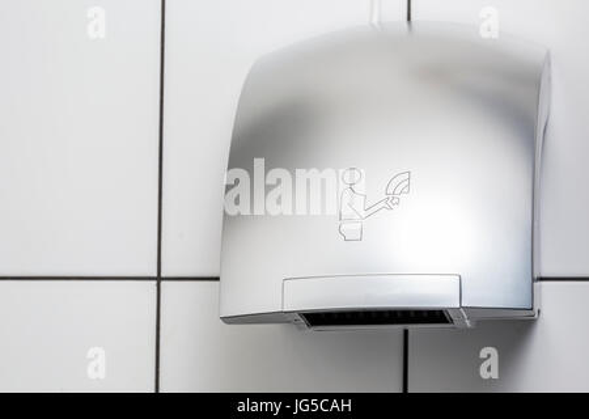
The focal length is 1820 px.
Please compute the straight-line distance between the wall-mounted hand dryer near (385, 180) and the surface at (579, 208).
Approximately 19 centimetres.
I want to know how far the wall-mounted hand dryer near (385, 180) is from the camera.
Approximately 139 centimetres.
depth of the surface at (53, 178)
Approximately 156 centimetres.
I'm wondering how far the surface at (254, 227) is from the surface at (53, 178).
Approximately 23 centimetres.
